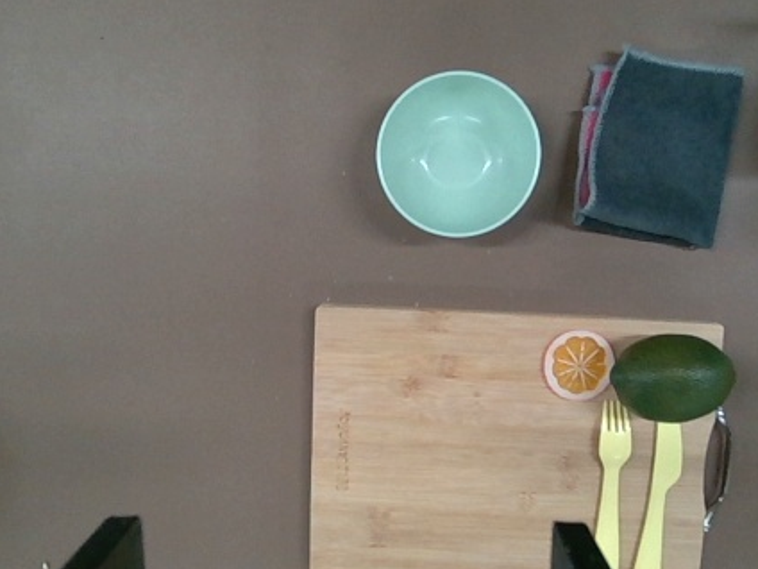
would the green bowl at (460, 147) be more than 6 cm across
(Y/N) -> Y.
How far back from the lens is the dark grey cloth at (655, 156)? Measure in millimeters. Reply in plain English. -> In camera coordinates, the dark grey cloth at (655, 156) has a depth of 535 mm.
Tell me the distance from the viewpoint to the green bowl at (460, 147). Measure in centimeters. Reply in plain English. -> The green bowl at (460, 147) appears at a camera distance of 55 cm.
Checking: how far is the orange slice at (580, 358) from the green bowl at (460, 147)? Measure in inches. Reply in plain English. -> The orange slice at (580, 358) and the green bowl at (460, 147) are 8 in apart.
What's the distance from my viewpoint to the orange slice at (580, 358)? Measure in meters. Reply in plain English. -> The distance from the camera to the orange slice at (580, 358) is 0.56 m.
